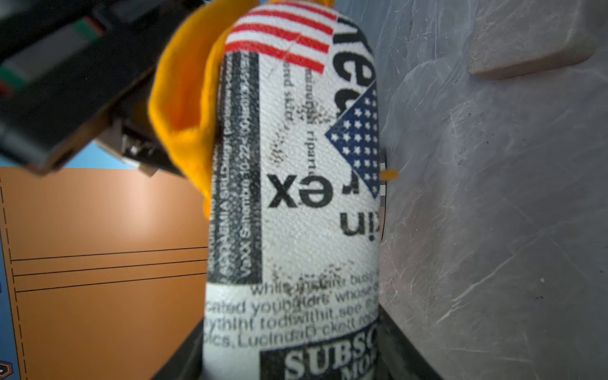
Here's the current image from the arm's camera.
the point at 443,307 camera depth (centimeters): 24.9
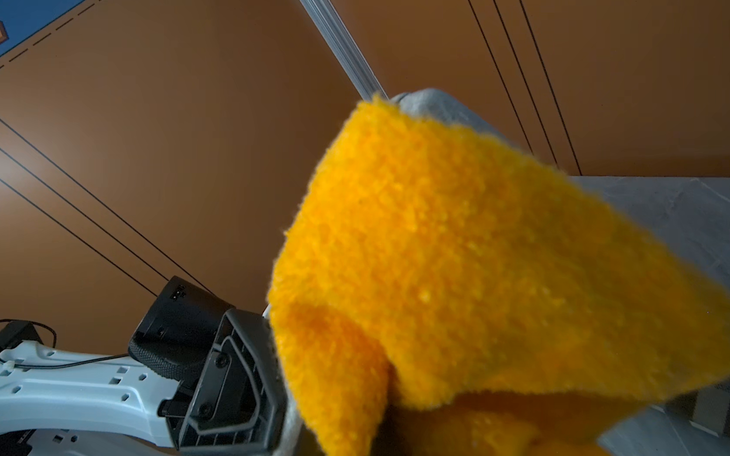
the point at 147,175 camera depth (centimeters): 58.4
